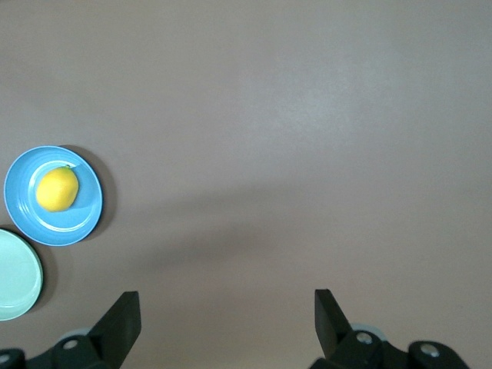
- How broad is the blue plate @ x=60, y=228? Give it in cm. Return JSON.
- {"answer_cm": 19.3}
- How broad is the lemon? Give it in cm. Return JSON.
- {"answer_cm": 7.9}
